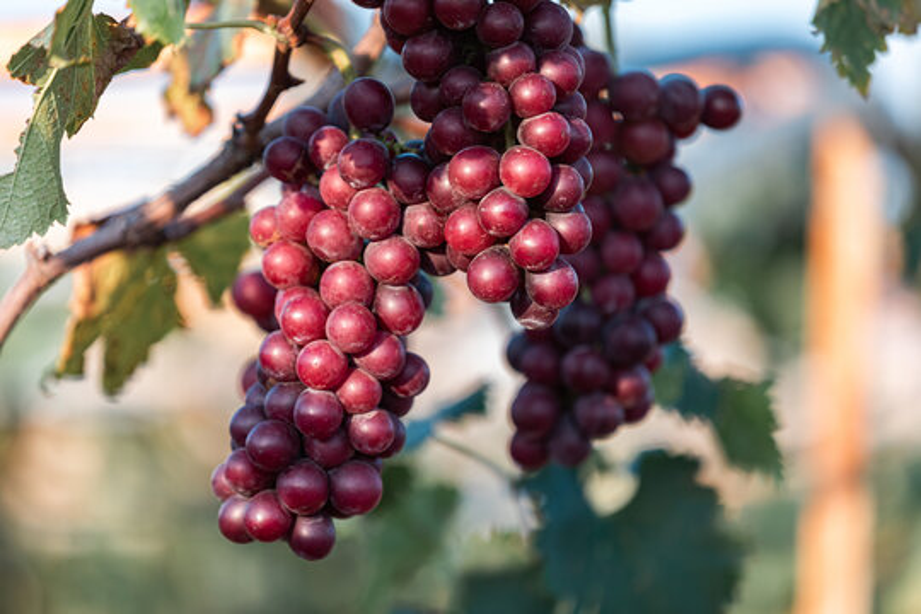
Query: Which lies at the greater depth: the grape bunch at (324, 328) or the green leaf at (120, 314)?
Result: The green leaf.
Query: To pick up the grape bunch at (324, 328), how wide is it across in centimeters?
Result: 6.9 centimetres.
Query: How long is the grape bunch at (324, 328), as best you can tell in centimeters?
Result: 16.8 centimetres.
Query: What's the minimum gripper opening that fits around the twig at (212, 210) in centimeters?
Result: 0.7 centimetres.
